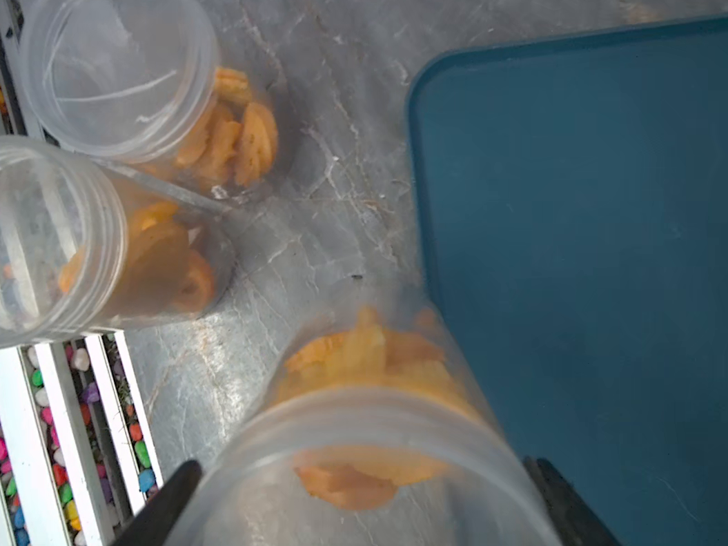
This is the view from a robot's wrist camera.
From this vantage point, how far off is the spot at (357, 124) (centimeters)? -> ~26.6 cm.
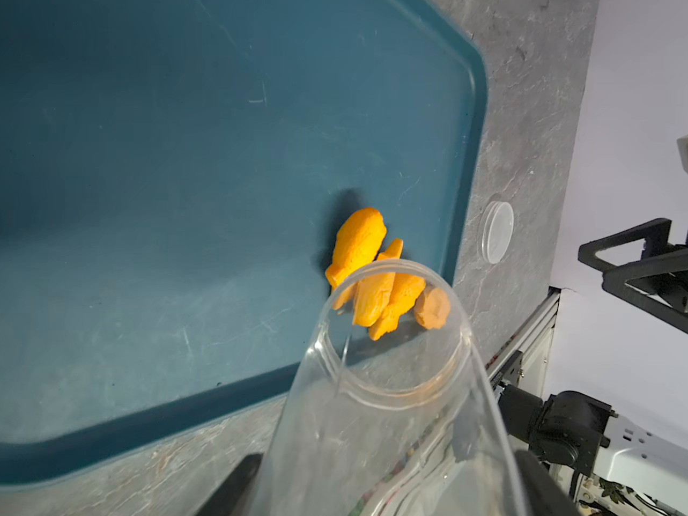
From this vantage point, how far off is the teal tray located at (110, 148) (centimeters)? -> ~13.3 cm.
